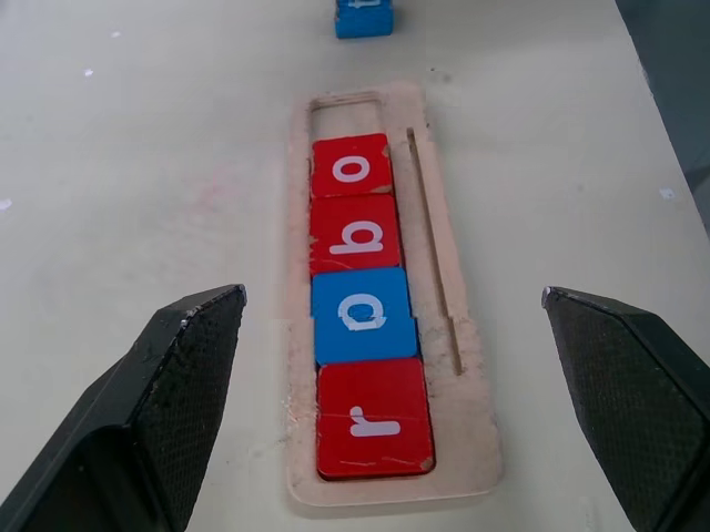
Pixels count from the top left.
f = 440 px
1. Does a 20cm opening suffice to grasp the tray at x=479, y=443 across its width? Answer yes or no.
Yes
